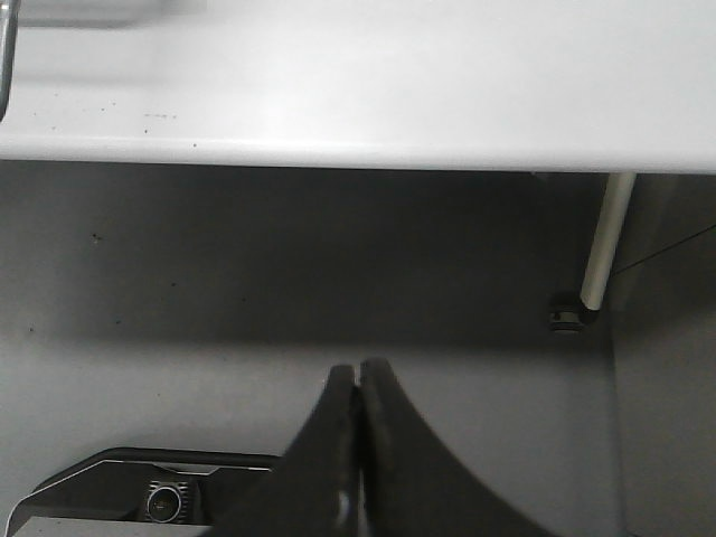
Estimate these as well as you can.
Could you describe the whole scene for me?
The camera looks past a dark gripper at the edge of a smooth white surface, with a shadowy grey area below it. A pale post shows at the right, and a dark device with a round metallic part sits at the lower left. A few small dark specks are scattered on the white and grey surfaces.
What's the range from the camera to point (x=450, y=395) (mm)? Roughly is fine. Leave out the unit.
1036
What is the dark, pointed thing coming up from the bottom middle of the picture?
The robot's gripper
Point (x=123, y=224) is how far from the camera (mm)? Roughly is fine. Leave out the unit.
1139
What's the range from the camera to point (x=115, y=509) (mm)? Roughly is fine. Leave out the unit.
855
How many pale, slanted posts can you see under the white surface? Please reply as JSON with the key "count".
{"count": 1}
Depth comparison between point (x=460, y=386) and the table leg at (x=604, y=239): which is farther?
point (x=460, y=386)
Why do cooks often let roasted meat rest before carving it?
Resting helps the meat hold on to more of its juices when it is cut.
